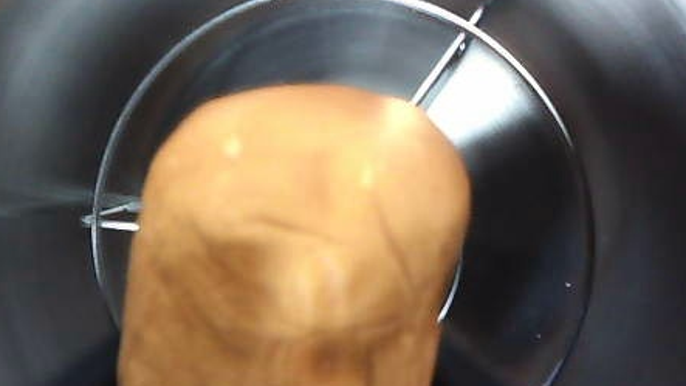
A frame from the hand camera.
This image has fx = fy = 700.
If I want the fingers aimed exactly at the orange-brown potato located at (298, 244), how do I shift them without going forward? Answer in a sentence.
0.1 inches right and 1.4 inches up should do it.

